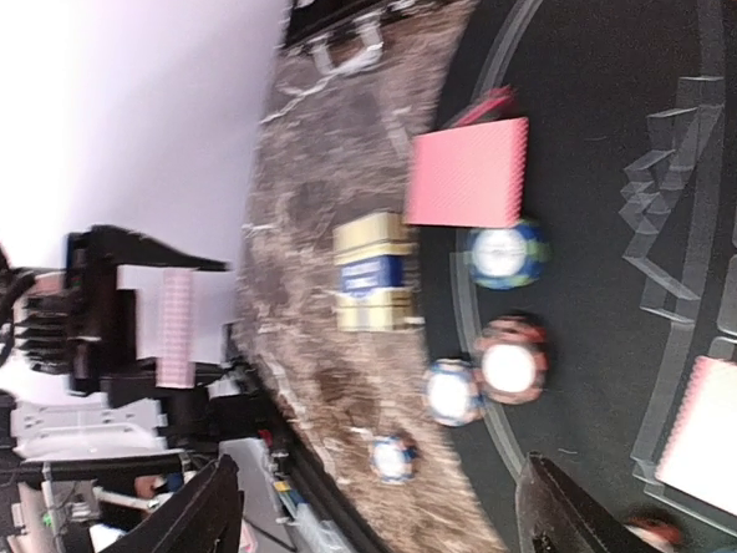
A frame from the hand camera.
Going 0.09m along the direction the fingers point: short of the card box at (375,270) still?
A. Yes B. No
A
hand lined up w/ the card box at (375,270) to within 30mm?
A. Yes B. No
B
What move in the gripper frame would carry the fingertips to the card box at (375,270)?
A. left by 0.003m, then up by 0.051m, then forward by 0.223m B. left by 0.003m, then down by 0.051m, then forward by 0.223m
B
